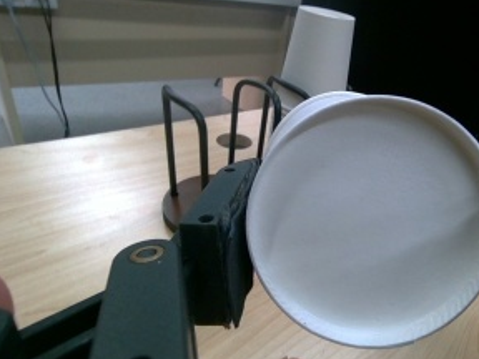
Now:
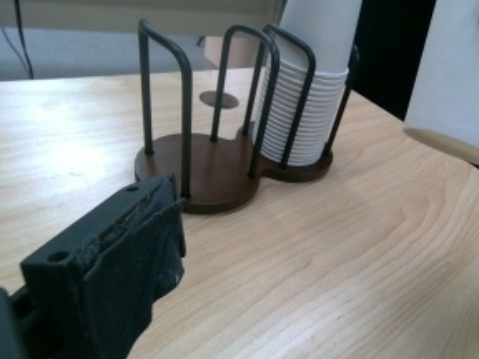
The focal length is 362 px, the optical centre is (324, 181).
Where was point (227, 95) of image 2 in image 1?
[240, 136]
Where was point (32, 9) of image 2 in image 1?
[68, 68]
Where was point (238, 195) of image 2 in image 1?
hidden
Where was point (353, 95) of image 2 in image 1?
hidden
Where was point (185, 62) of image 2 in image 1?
[200, 118]
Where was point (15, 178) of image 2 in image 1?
[65, 224]
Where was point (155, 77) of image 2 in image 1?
[177, 125]
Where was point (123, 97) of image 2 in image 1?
[150, 146]
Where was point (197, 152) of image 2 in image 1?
hidden
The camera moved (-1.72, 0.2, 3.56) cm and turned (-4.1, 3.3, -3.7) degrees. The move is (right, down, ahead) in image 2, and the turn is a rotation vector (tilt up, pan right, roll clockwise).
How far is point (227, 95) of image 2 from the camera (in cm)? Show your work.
In image 1: (240, 136)
Lens distortion: small
Corrected for the turn = (240, 136) rotated by (4.1, -3.3, 3.7) degrees = (221, 102)
Disparity in y = 102 − 95 = 7 px, too small to triangulate
Depth ≈ 47.8 cm
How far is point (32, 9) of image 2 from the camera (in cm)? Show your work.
In image 1: (68, 68)
Lens distortion: small
Corrected for the turn = (68, 68) rotated by (4.1, -3.3, 3.7) degrees = (37, 15)
Disparity in y = 15 − 9 = 6 px, too small to triangulate
Depth ≈ 117.8 cm
